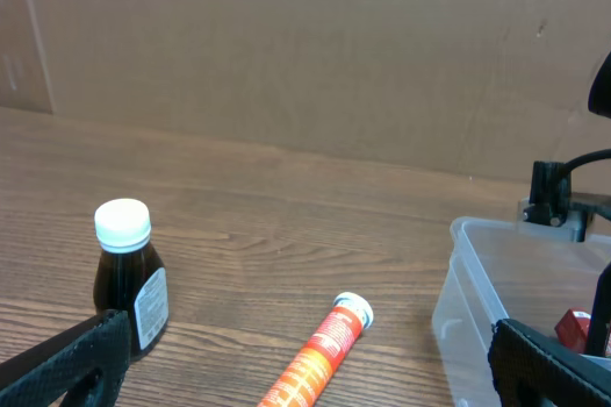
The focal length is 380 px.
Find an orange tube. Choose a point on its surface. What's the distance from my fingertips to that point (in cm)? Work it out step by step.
Where the fingertips would meet: at (305, 332), depth: about 9.5 cm
Orange tube: at (299, 387), depth: about 22.8 cm
Forward = object depth - fingertip depth = 22.8 - 9.5 = 13.3 cm
Right of the fingertips: about -0.5 cm
Down from the fingertips: about 8.0 cm
Distance = sqrt(forward^2 + right^2 + down^2) = sqrt(13.3^2 + (-0.5)^2 + 8.0^2) = 15.5 cm
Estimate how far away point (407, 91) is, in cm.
56.2
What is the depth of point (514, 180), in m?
0.624
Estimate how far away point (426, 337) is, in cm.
31.3
